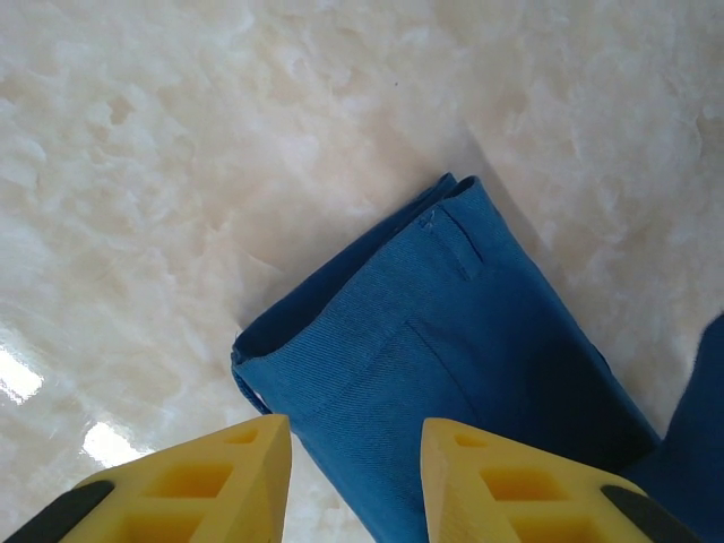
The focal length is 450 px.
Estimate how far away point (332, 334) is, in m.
0.224
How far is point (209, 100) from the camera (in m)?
0.231
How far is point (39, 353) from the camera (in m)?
0.228
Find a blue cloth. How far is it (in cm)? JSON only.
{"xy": [431, 319], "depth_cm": 25.4}
